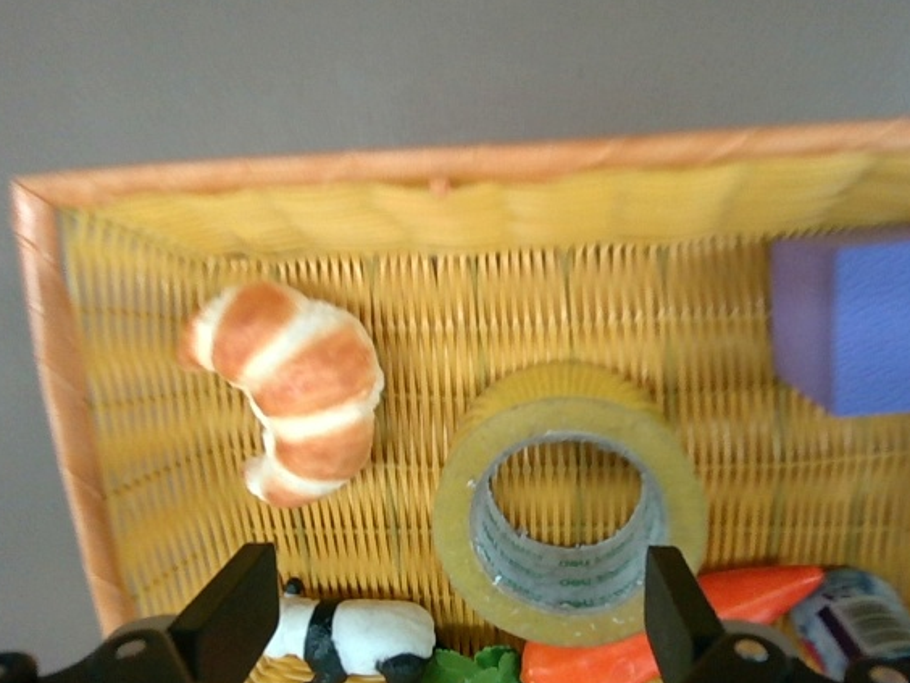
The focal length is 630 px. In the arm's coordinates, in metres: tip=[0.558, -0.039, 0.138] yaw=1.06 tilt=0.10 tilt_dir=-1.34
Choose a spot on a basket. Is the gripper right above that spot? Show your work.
Basket: at (615, 254)
Going straight down, the gripper lands at: (490, 468)
Gap right in the image: about 0.054 m
Gap up in the image: about 0.084 m
Image right, in the arm's axes = (cos(yaw), sin(yaw)) = (cos(1.06), sin(1.06)) = (0.489, 0.872)
Image up, in the arm's axes = (-sin(yaw), cos(yaw)) = (-0.872, 0.489)
Move = gap right * image right + gap up * image up = 0.054 * (0.489, 0.872) + 0.084 * (-0.872, 0.489) = (-0.047, 0.088) m
Target = tip + move = (0.558, -0.039) + (-0.047, 0.088) = (0.511, 0.049) m
Distance to move = sqrt((-0.047)^2 + 0.088^2) = 0.100 m
Lined up (within 0.02 m)? 0.100 >= 0.02, so no
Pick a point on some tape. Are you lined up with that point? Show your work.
Tape: at (562, 596)
Going straight down, the gripper lands at: (490, 468)
Gap right in the image: about 0.029 m
Gap up in the image: about -0.064 m
Image right, in the arm's axes = (cos(yaw), sin(yaw)) = (cos(1.06), sin(1.06)) = (0.489, 0.872)
Image up, in the arm's axes = (-sin(yaw), cos(yaw)) = (-0.872, 0.489)
Move = gap right * image right + gap up * image up = 0.029 * (0.489, 0.872) + (-0.064) * (-0.872, 0.489) = (0.070, -0.006) m
Target = tip + move = (0.558, -0.039) + (0.070, -0.006) = (0.628, -0.045) m
Distance to move = sqrt(0.070^2 + (-0.006)^2) = 0.070 m
Lined up (within 0.02 m)? 0.070 >= 0.02, so no
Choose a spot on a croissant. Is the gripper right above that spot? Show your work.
Croissant: at (299, 356)
Going straight down, the gripper lands at: (490, 468)
Gap right in the image: about -0.076 m
Gap up in the image: about 0.046 m
Image right, in the arm's axes = (cos(yaw), sin(yaw)) = (cos(1.06), sin(1.06)) = (0.489, 0.872)
Image up, in the arm's axes = (-sin(yaw), cos(yaw)) = (-0.872, 0.489)
Move = gap right * image right + gap up * image up = -0.076 * (0.489, 0.872) + 0.046 * (-0.872, 0.489) = (-0.077, -0.044) m
Target = tip + move = (0.558, -0.039) + (-0.077, -0.044) = (0.481, -0.083) m
Distance to move = sqrt((-0.077)^2 + (-0.044)^2) = 0.089 m
Lined up (within 0.02 m)? 0.089 >= 0.02, so no
